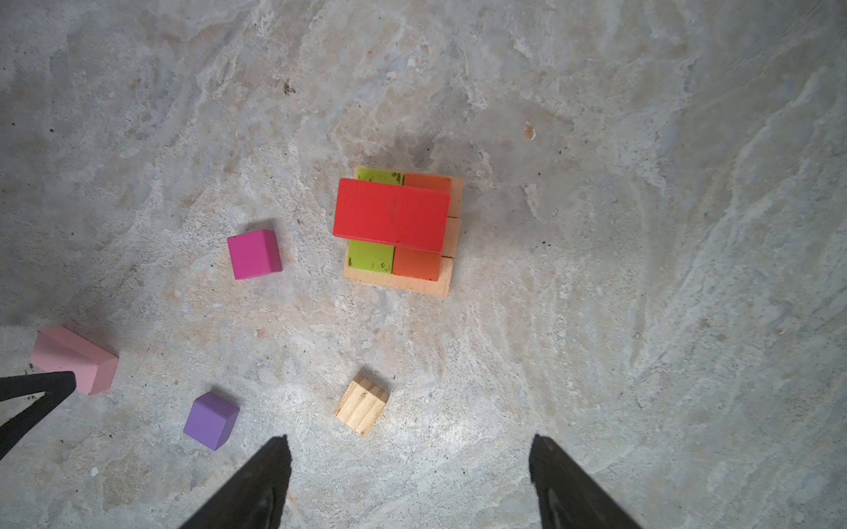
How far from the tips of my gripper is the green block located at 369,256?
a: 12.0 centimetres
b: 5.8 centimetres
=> a: 12.0 centimetres
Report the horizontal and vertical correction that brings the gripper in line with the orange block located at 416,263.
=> right by 0.7 centimetres / up by 1.4 centimetres
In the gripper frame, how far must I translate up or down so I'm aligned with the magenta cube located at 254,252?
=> up by 1.0 centimetres
